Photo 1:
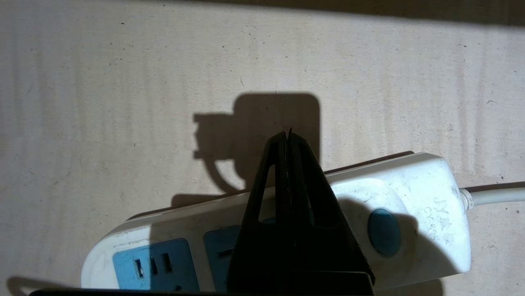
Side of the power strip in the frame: right.
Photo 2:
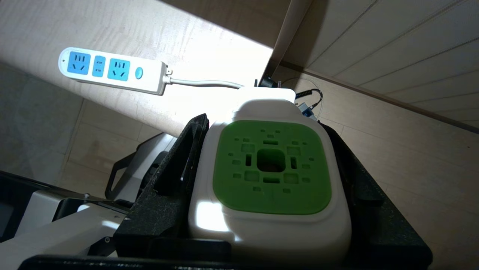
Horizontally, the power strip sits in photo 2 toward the left.
